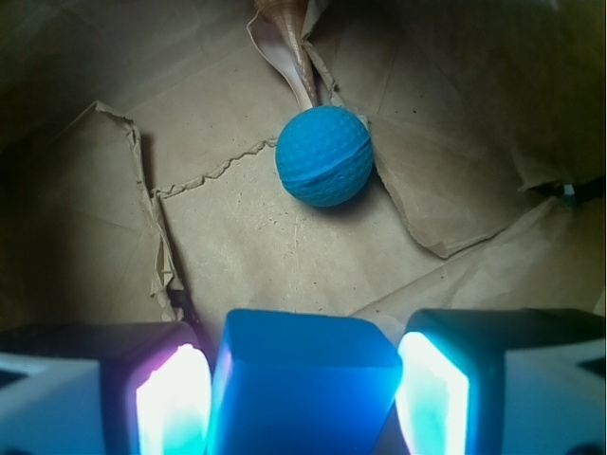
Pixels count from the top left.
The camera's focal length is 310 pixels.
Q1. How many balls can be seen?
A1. Just one

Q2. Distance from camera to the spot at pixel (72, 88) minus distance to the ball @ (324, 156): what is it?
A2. 2.0 in

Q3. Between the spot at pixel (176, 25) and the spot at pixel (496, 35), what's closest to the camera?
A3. the spot at pixel (496, 35)

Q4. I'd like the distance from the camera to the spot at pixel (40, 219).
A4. 6.4 in

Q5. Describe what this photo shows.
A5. A blue, dimpled ball with a seam around it rests on brown, creased paper with ragged edges. A curved, brownish object with a smooth surface is partly visible at the top edge. Along the bottom are a blue block-like part and dark gripper parts with bright glowing lights.

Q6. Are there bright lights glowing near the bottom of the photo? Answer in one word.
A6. Yes

